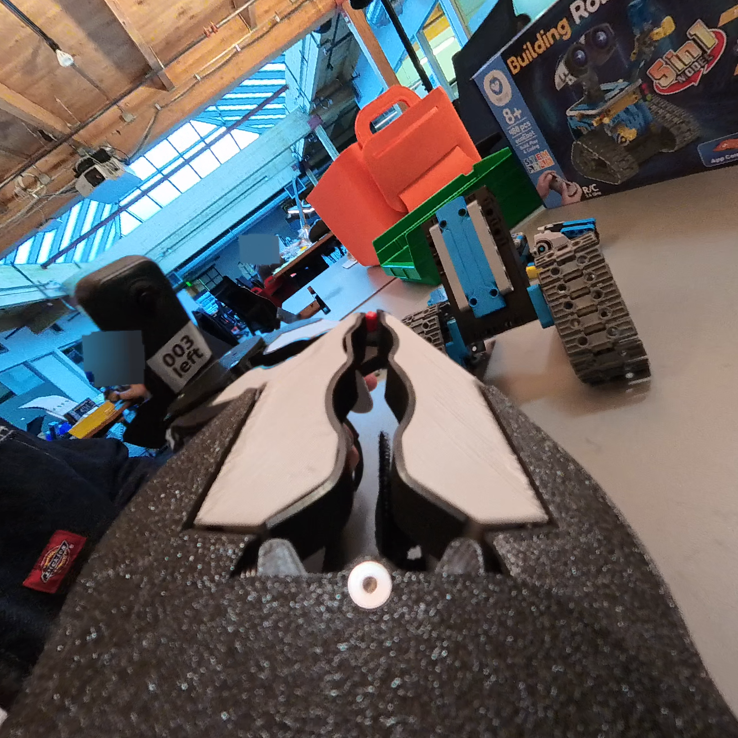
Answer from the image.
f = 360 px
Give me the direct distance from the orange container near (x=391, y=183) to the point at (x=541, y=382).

approximately 0.60 metres

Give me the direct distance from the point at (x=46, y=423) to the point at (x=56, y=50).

approximately 3.67 metres

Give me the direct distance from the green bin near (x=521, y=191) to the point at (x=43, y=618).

approximately 0.73 metres

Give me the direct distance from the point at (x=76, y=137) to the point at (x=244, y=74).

approximately 2.07 metres

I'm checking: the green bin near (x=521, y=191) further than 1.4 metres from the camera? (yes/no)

no

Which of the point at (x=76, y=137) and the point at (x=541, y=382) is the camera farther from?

the point at (x=76, y=137)

